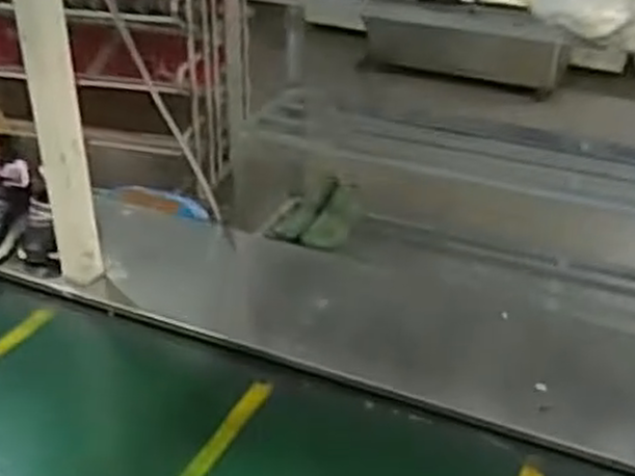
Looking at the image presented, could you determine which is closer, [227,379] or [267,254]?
[227,379]

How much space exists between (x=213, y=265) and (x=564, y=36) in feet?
2.23

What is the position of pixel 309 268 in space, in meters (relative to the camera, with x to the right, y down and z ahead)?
(-0.014, 0.055, 1.410)

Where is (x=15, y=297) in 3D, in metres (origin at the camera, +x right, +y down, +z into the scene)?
(-0.433, 0.087, 1.177)

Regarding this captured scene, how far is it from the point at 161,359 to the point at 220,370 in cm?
8.7

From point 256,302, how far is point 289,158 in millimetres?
351

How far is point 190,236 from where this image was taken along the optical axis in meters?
1.39

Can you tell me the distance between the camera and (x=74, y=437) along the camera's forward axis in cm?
110.9

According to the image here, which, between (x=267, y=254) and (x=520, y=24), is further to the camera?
(x=267, y=254)

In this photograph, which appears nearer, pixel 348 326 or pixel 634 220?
pixel 348 326

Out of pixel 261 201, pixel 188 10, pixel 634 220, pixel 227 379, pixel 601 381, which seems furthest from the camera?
pixel 188 10

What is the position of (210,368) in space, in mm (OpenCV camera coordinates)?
(-144, 177, 1091)

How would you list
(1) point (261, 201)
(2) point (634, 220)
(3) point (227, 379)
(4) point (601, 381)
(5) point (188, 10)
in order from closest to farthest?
(3) point (227, 379), (4) point (601, 381), (1) point (261, 201), (2) point (634, 220), (5) point (188, 10)

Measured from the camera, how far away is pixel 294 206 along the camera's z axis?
1.62 metres

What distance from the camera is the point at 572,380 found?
136.4 cm

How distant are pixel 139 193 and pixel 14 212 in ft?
2.14

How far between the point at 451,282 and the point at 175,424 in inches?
36.49

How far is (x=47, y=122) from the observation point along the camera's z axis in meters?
1.05

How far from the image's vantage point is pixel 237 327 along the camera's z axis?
1.40 meters

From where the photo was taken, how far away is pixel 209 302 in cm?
140.1

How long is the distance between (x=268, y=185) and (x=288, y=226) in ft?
0.46

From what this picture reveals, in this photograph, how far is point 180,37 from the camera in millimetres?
2324

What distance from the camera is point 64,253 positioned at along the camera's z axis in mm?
1145
